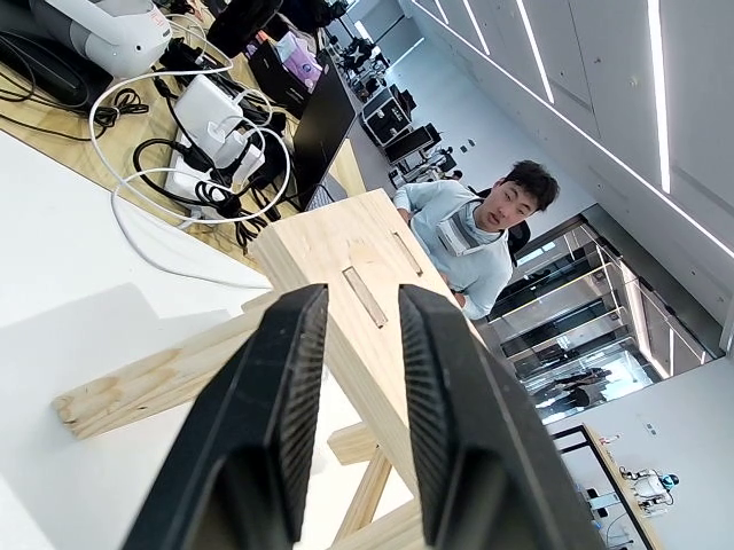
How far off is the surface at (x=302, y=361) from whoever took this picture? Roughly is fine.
7 cm.

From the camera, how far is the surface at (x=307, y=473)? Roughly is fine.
7 cm.

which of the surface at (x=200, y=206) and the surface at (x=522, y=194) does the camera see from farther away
The surface at (x=522, y=194).

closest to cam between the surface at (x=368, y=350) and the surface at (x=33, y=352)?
The surface at (x=368, y=350).

